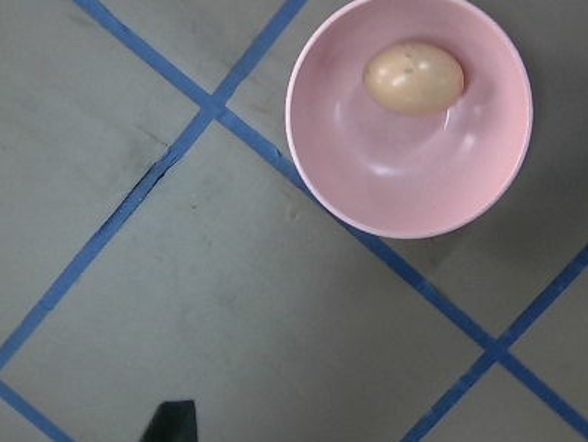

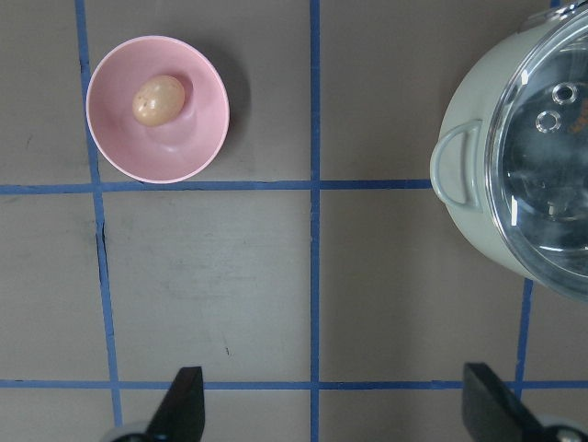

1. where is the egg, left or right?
left
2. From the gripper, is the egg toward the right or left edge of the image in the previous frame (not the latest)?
right
